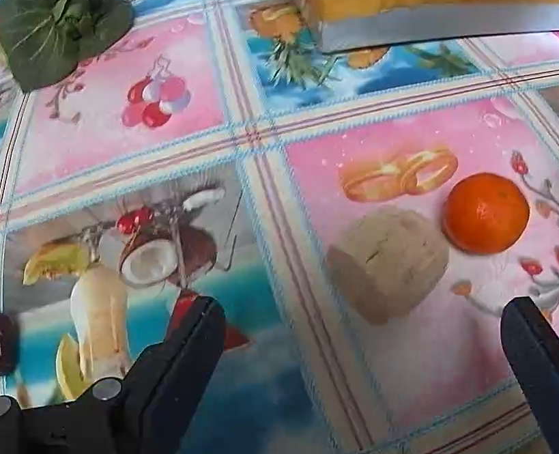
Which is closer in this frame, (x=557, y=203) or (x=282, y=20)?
(x=557, y=203)

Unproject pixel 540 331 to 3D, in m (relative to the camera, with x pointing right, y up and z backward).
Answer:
(0.059, -0.026, -0.081)

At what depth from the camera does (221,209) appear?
0.568 ft

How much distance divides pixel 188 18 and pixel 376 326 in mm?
238

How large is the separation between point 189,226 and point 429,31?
175 mm

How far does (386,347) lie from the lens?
13.6cm

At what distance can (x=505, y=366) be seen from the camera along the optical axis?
4.94 inches

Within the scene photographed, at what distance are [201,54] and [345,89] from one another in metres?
0.094

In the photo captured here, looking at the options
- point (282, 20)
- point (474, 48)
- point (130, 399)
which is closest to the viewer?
point (130, 399)

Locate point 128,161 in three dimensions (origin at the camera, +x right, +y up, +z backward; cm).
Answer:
(-7.5, 3.0, -19.5)

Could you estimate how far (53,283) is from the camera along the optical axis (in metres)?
0.163

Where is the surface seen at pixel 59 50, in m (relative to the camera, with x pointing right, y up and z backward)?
(-0.155, 0.112, -0.238)

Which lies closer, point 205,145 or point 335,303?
point 335,303

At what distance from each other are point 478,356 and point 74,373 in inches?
5.85

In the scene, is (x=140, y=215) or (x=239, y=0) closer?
(x=140, y=215)

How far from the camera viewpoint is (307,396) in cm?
13.1

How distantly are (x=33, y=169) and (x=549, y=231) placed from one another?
0.256 metres

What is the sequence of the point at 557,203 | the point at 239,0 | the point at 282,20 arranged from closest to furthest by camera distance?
the point at 557,203 < the point at 282,20 < the point at 239,0

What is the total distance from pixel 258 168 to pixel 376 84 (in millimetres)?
81

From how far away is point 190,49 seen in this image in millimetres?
241

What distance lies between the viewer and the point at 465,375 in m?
0.127

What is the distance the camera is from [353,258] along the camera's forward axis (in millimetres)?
123

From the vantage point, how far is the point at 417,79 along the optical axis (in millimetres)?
208
